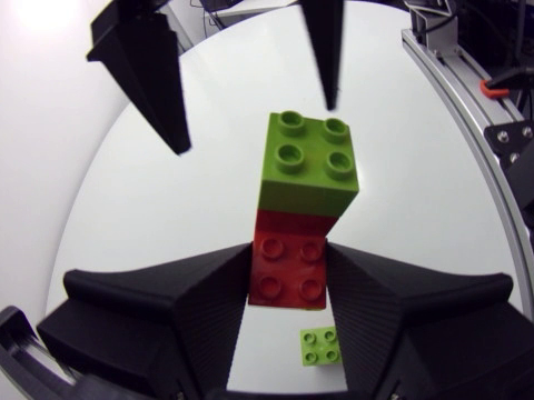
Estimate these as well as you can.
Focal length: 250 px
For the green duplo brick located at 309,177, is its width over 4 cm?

no

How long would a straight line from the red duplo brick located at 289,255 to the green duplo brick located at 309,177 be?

3.9 cm

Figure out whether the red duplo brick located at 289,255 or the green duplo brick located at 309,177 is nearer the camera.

the green duplo brick

